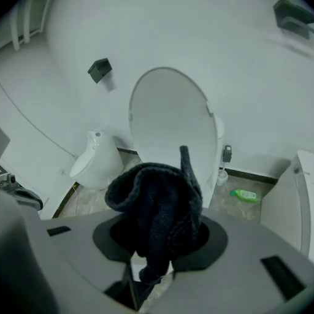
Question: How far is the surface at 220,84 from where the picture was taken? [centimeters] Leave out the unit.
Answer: 32.4

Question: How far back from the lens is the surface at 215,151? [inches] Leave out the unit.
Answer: 9.2

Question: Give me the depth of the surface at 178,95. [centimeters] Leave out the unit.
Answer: 21.0

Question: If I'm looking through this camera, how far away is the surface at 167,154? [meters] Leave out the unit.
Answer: 0.372

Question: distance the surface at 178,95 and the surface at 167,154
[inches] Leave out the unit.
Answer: 8.7

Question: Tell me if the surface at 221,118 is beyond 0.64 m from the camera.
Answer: no

